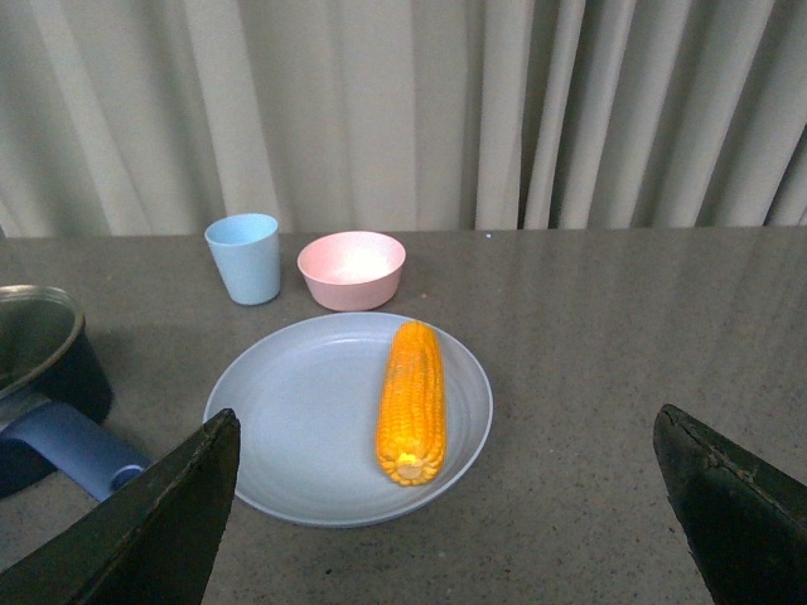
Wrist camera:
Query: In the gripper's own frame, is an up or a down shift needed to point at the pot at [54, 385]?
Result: down
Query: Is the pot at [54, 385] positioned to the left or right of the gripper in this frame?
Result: left
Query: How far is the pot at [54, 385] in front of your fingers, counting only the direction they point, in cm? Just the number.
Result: 20.6
